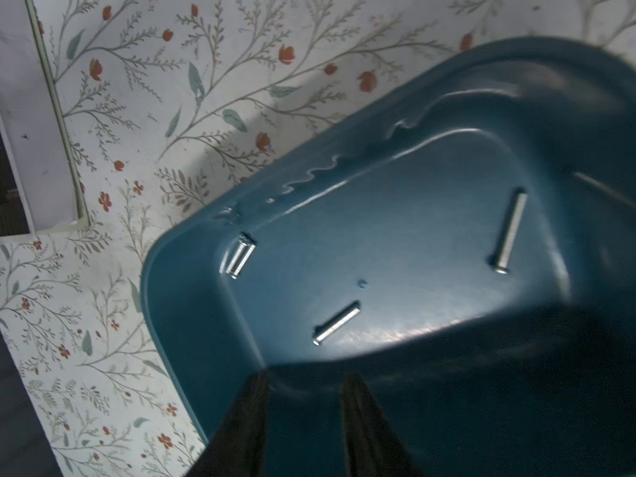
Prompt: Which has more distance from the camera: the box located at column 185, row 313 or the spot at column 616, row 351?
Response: The box located at column 185, row 313.

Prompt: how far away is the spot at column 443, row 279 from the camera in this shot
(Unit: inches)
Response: 6.9 inches.

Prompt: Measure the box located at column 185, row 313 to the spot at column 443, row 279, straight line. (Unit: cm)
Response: 17.3 centimeters.

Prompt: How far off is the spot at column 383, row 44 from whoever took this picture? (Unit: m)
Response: 0.158 meters.

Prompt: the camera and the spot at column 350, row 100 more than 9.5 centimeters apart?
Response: Yes.

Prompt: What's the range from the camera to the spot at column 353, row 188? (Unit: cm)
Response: 17.6 centimeters.

